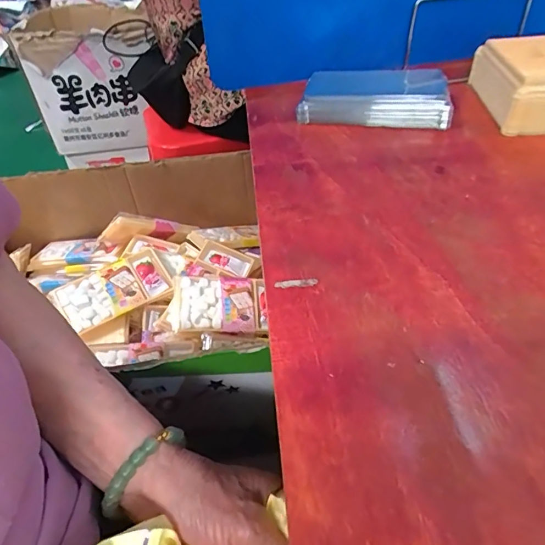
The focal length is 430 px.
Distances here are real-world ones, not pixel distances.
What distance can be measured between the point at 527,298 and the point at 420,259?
0.198 ft

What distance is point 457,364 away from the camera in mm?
204

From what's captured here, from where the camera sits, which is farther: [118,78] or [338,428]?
[118,78]

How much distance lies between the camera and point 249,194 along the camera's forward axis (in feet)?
2.19

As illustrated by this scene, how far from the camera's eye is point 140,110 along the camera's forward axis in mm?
1178

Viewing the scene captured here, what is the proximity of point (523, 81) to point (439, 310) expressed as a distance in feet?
0.91

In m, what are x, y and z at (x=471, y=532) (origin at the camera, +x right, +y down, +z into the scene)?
(0.070, 0.091, 0.151)

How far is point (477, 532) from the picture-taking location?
151mm

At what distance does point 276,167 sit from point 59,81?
3.305ft

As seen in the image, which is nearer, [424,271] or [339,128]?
[424,271]

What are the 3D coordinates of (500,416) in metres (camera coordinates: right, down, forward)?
(0.097, 0.061, 0.184)

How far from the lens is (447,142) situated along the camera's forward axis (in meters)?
0.38

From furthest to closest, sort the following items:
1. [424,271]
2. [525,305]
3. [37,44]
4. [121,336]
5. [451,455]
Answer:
[37,44] > [121,336] > [424,271] > [525,305] > [451,455]

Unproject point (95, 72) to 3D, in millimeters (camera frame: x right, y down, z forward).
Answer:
(-452, -511, 1098)

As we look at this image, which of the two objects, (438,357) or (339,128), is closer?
(438,357)

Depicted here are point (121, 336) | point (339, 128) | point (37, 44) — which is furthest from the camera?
point (37, 44)

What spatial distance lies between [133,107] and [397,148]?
0.98 m

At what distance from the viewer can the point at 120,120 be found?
1.19 meters

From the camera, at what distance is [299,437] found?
0.18m

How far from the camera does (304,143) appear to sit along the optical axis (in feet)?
1.29

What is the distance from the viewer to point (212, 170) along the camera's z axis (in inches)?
25.52

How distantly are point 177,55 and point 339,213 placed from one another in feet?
2.26

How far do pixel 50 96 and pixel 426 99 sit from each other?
1.07 meters
